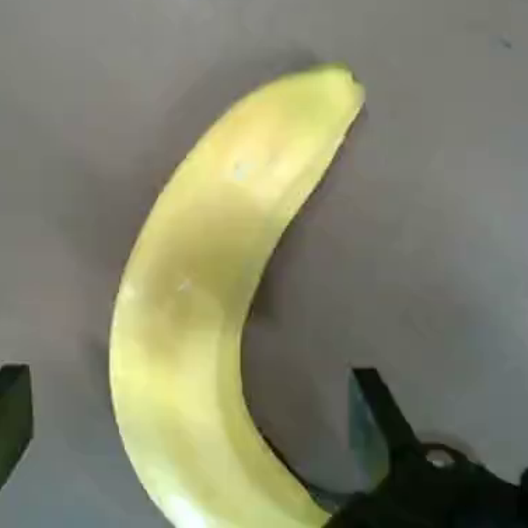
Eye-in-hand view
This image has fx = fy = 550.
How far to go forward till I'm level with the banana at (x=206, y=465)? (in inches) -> 0.3 in
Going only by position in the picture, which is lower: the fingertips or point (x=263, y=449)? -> point (x=263, y=449)
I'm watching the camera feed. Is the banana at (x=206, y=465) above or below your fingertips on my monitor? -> below
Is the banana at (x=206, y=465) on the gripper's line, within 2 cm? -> no
